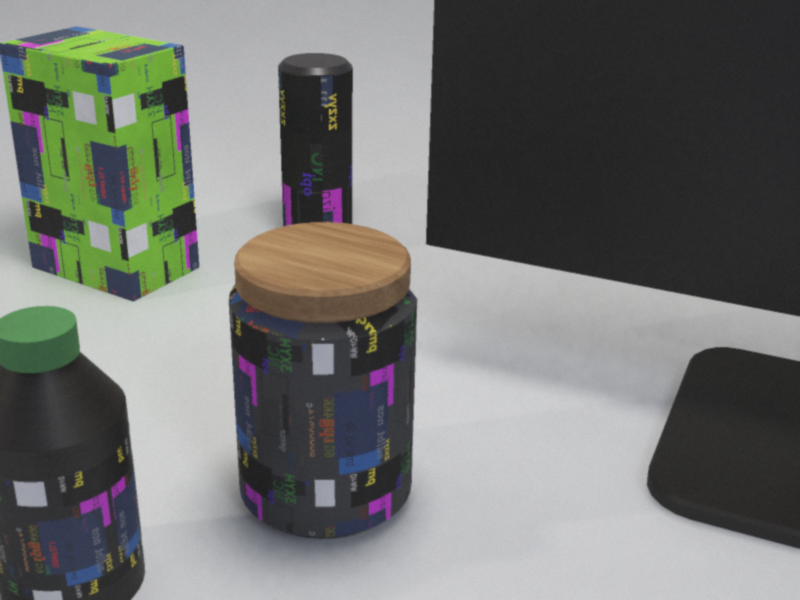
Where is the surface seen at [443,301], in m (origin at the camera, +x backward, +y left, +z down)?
(-0.699, -0.029, 0.001)

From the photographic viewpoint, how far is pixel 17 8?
1549 mm

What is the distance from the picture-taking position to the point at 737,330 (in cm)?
67.0

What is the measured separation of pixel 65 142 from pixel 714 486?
0.443 meters

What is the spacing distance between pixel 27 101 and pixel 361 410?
36.2 cm

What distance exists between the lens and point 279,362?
43.2 centimetres

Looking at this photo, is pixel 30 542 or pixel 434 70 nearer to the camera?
pixel 30 542

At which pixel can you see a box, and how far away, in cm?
(103, 157), 65.0 cm

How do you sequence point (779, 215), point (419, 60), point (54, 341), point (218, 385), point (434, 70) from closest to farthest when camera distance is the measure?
point (54, 341) → point (779, 215) → point (434, 70) → point (218, 385) → point (419, 60)

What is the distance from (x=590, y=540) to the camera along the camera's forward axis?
480mm

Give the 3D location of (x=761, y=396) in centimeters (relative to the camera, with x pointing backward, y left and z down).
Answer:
(-57.8, -20.1, 5.4)

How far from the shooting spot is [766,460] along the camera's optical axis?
1.716 feet

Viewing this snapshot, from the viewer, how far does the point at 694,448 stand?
1.743 ft

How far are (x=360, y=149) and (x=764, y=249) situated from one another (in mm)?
537

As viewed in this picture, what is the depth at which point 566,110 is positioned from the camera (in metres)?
0.521

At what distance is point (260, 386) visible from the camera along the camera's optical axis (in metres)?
0.444

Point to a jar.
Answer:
(323,377)

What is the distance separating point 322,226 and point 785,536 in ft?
0.839

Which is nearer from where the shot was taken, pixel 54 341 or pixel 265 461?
pixel 54 341
